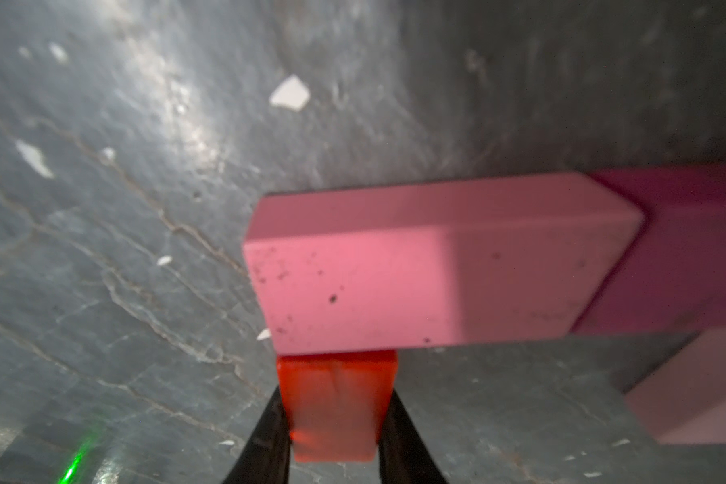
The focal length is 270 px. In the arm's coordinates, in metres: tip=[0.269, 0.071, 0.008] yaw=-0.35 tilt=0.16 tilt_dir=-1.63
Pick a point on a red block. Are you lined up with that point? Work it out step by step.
Red block: pixel (333, 423)
Spot straight below the gripper: (339, 397)
Error right in the image ≈ -0.002 m
Error up in the image ≈ 0.009 m, after correcting for the viewing angle (in raw pixels, the point is below the landing spot)
Image right, in the arm's axes = (cos(yaw), sin(yaw)) = (cos(-0.35), sin(-0.35)) = (0.939, -0.343)
Image up, in the arm's axes = (-sin(yaw), cos(yaw)) = (0.343, 0.939)
Move = error right × image right + error up × image up = -0.002 × (0.939, -0.343) + 0.009 × (0.343, 0.939) = (0.001, 0.009) m
New position = tip + move = (0.269, 0.071) + (0.001, 0.009) = (0.270, 0.080) m
Distance to move = √(0.001² + 0.009²) = 0.009 m
Lined up (within 0.02 m)? 0.009 < 0.02, so yes
